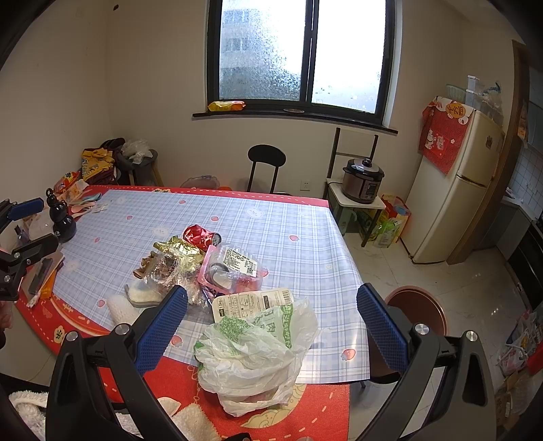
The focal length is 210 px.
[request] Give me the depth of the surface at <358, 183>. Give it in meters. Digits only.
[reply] 1.27
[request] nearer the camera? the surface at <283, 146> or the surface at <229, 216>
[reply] surface at <229, 216>
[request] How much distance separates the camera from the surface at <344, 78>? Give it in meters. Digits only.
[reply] 1.24
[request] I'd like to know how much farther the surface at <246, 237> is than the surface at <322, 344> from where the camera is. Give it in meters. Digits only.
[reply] 0.25
